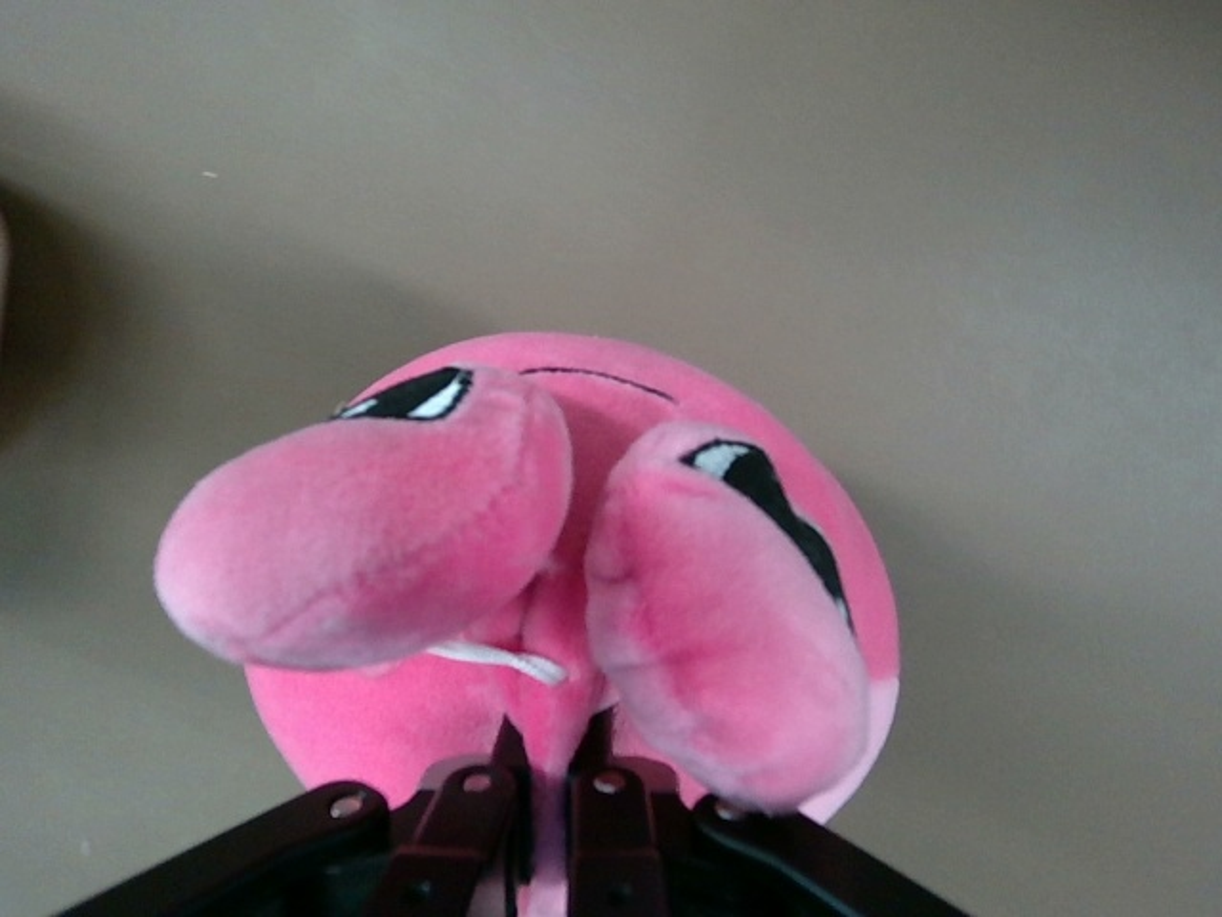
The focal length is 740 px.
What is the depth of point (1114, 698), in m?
0.434
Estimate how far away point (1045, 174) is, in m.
0.362
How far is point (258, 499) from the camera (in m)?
0.097
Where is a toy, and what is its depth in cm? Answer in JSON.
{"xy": [545, 530], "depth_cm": 10.8}
